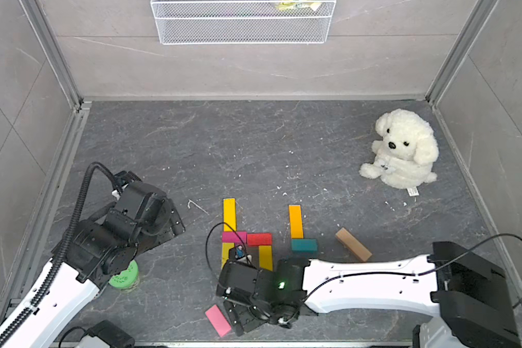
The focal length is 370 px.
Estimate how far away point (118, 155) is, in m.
1.093
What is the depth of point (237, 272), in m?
0.608
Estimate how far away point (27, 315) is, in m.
0.437
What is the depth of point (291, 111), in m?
1.203
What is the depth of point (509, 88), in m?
0.951
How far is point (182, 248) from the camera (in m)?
0.910
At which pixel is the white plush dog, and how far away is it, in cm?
(405, 154), 91.0 cm
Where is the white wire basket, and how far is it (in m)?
(269, 9), 0.913 m
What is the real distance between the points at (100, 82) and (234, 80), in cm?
43.8
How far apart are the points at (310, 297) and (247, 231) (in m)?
0.418
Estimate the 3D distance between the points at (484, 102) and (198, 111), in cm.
81.9
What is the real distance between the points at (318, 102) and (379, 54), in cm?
23.4
